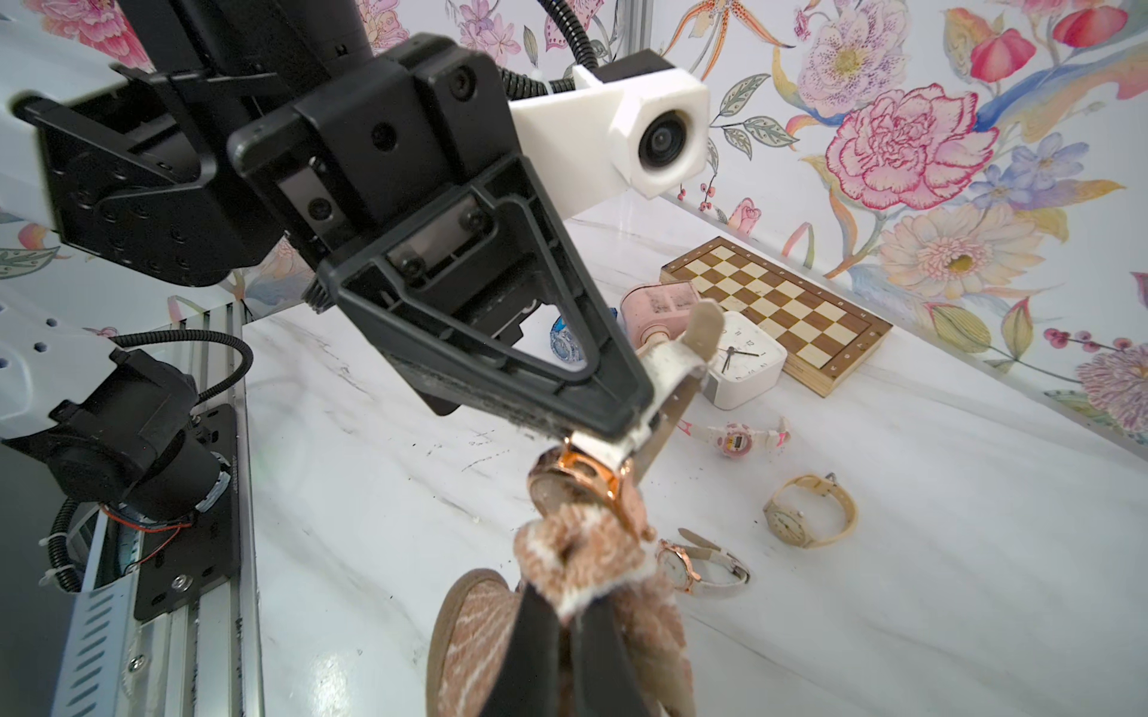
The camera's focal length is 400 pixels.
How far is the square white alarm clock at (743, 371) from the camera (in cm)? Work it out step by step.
Physical size: about 9.3 cm
Opposite edges: (733, 407), (758, 327)
Apparent size = sqrt((758 - 733)^2 + (407 - 327)^2) = 84 px
Distance = focal length * physical size / apparent size = 400 * 9.3 / 84 = 44.3 cm
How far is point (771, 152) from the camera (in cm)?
60.5
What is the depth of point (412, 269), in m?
0.103
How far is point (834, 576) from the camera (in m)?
0.310
